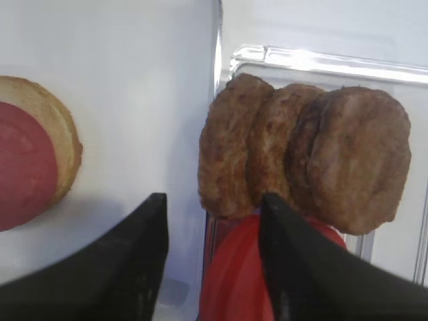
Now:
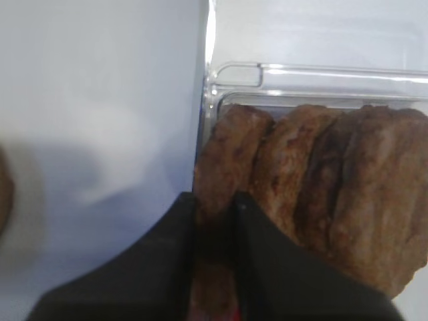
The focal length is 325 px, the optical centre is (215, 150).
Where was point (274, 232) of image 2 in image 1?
on the gripper
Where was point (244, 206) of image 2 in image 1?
on the gripper
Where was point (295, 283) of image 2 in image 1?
on the gripper
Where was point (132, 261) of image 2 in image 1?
on the gripper
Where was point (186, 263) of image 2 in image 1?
on the gripper
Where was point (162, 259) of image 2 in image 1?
on the gripper
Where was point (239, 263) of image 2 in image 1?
on the gripper
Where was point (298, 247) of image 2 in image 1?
on the gripper
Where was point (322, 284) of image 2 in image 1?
on the gripper
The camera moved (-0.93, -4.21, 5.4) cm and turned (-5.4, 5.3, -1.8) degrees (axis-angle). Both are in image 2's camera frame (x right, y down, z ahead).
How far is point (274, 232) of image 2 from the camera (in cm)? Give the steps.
Same point in image 1: it moves with the camera, so can't triangulate
Depth by eye ≈ 8.8 cm
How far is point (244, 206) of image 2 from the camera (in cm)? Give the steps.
Same point in image 1: it moves with the camera, so can't triangulate
Depth by eye ≈ 10.4 cm
